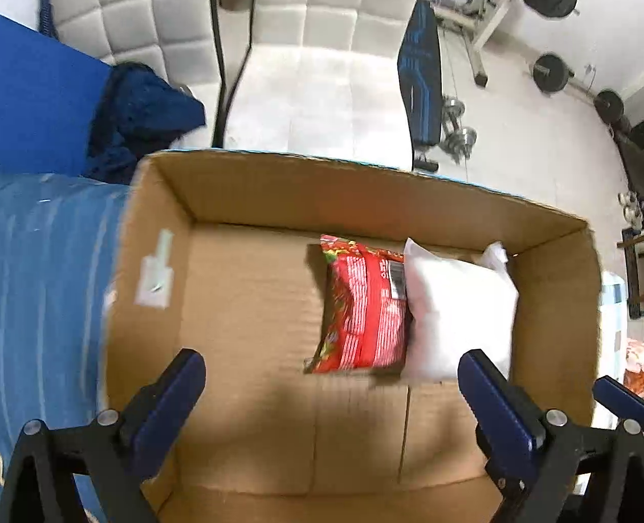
what's the real distance the point at (427, 38) to the point at (360, 480) Around 1.466 m.
Depth reading at the point at (360, 480)? Around 0.218 m.
What is the direct line distance between the point at (425, 72) and the point at (291, 397)? Around 1.244 m.
Need to know the nearer one: the point at (441, 21) or the point at (427, 38). The point at (427, 38).
how far away is the point at (152, 88) from the camera in this shot Around 0.509 m.
